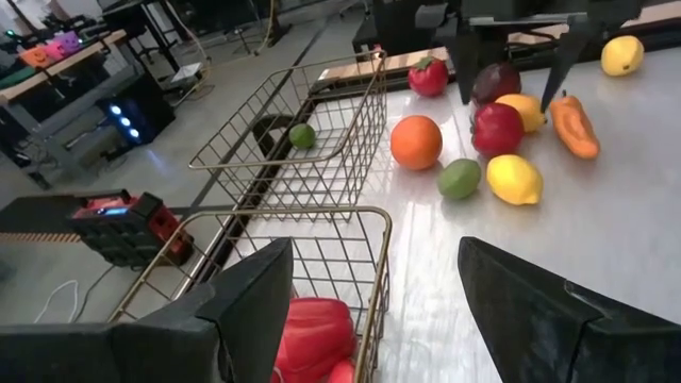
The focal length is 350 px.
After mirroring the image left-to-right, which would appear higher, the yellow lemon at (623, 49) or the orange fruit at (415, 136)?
the yellow lemon
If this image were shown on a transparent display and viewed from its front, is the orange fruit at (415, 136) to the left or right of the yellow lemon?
left
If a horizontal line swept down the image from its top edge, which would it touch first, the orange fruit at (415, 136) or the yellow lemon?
the yellow lemon
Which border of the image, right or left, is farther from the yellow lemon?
left
